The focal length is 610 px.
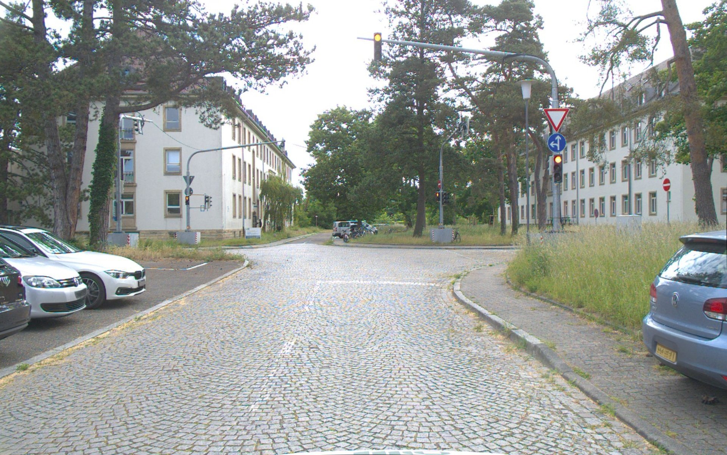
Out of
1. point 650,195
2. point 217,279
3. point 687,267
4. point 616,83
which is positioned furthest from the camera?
point 650,195

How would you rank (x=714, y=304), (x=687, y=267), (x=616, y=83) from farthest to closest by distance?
(x=616, y=83) → (x=687, y=267) → (x=714, y=304)

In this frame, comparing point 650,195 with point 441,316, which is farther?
point 650,195

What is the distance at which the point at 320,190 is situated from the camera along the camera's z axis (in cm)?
6055

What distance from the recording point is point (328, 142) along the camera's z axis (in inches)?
2459

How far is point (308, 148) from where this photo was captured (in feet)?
204

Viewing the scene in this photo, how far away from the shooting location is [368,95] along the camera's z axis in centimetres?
4833

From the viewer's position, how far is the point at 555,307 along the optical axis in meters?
10.5

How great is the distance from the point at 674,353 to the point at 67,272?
8824 mm

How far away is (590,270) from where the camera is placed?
1082 centimetres

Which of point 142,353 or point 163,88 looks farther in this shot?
point 163,88

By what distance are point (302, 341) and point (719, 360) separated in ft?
16.3

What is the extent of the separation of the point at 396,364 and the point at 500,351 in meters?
1.64

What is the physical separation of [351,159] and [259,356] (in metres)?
52.3

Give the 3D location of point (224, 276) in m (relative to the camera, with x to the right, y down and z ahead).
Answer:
(-4.51, 1.56, 19.05)

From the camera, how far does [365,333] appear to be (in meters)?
8.70

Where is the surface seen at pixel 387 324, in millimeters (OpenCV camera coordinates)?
(275, 1491, 9518)

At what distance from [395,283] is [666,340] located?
1078 cm

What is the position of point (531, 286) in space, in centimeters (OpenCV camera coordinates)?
(328, 120, 1238)

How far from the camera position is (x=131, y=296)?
38.7 ft

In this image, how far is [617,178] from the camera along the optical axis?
218ft

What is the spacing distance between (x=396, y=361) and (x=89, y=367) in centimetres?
346

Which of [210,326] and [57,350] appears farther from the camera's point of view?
[210,326]
